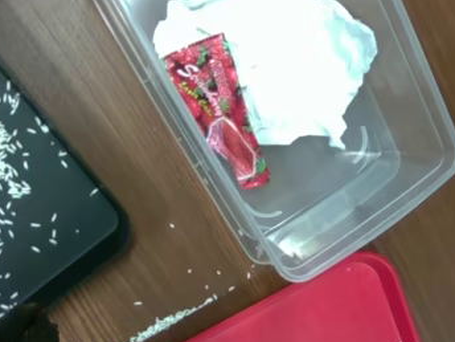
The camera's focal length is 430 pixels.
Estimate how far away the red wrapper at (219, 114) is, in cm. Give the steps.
Actual size: about 13.2 cm
Edges: (192, 46), (249, 187)
Size in pixels = sqrt((249 - 192)^2 + (187 - 46)^2) = 152 px
Depth = focal length * actual size / size in pixels = 430 * 13.2 / 152 = 37.3 cm
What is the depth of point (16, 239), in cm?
35.3
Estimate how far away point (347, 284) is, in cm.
44.9
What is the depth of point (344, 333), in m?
0.453
